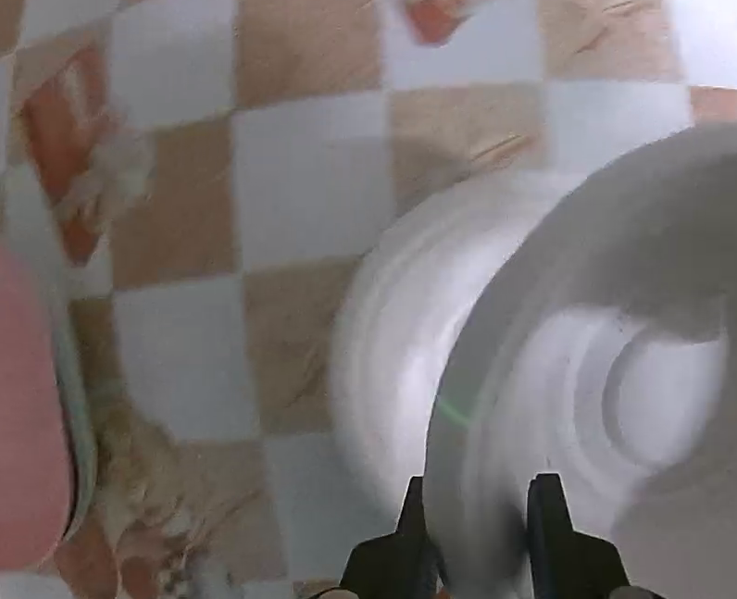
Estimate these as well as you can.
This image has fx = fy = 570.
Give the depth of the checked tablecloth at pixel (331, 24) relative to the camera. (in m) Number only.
0.209
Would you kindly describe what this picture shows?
A gripper with black fingers holds a white round dish by its rim above another white round dish on a brown and white checked surface, with part of a pink object with rounded corners at the left.
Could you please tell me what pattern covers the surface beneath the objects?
A checked pattern
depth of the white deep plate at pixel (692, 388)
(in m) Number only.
0.139
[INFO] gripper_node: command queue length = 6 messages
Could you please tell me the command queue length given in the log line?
6 messages
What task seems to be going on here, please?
Picking up or placing a white dish
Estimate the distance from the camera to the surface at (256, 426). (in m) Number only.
0.216
